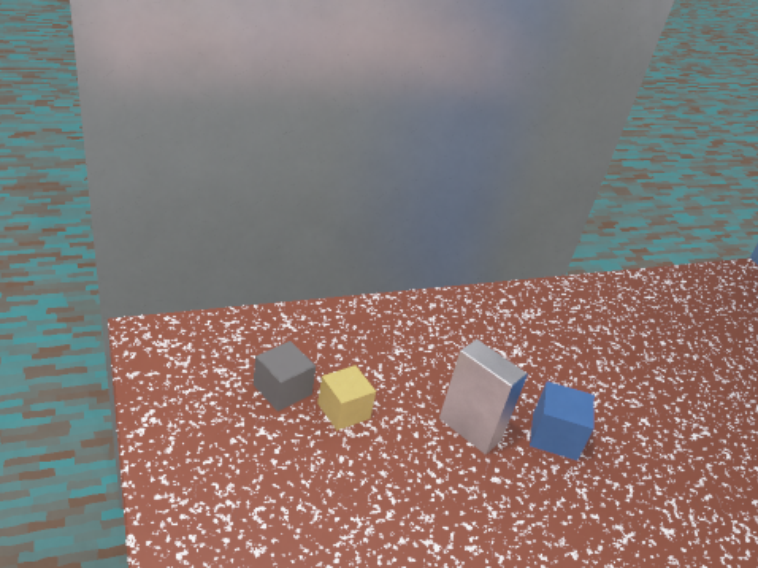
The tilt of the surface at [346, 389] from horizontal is 0 deg.
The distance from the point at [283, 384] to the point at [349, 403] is 6 centimeters.
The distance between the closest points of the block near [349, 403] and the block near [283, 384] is 1 centimeter.
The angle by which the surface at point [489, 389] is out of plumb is 0 deg.
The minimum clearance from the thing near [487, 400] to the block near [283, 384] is 12 centimeters.
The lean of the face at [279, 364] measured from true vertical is 89 deg.
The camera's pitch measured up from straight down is 53 deg.
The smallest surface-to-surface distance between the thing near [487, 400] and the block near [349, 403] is 6 centimeters.
